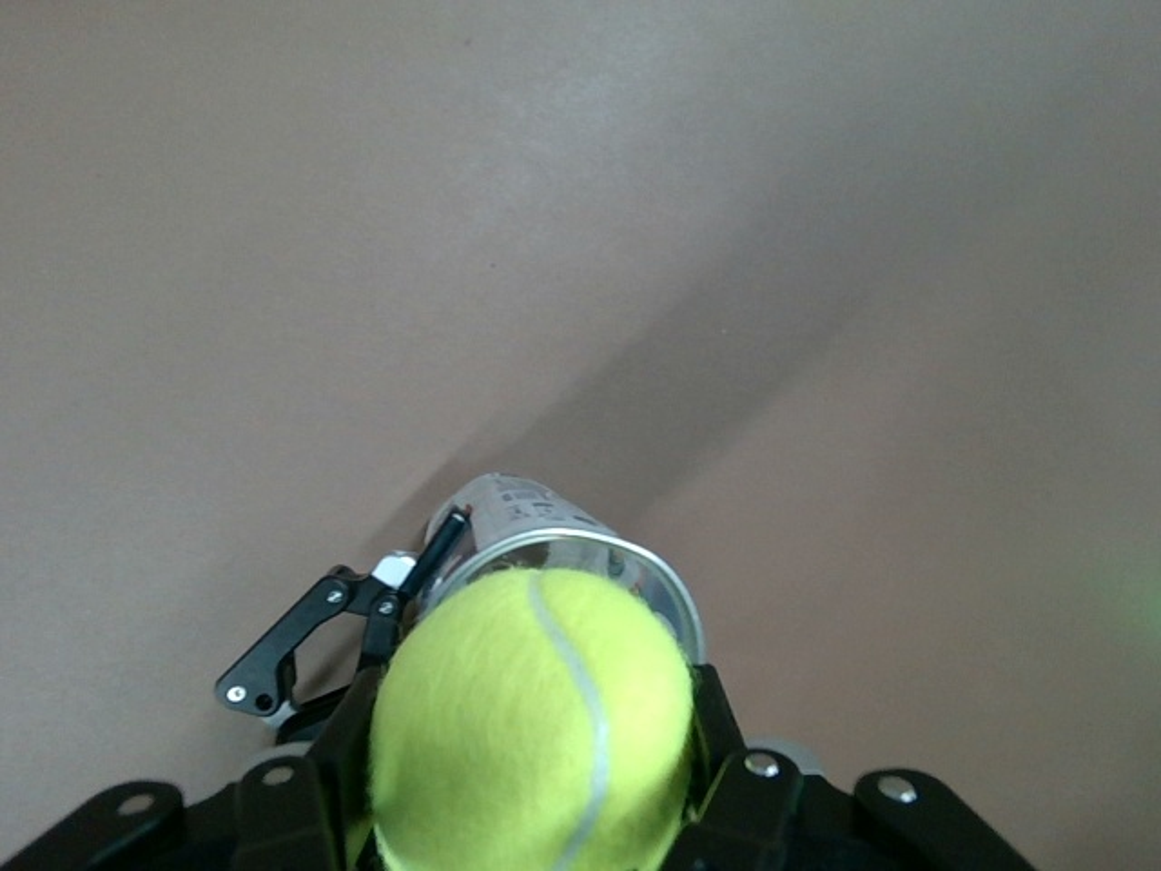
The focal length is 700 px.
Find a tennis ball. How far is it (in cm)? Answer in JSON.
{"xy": [534, 706], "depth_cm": 11.5}
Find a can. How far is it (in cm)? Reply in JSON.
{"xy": [526, 527], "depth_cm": 22.7}
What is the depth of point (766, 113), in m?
0.38
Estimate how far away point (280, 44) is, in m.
0.33
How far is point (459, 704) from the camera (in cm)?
11.8
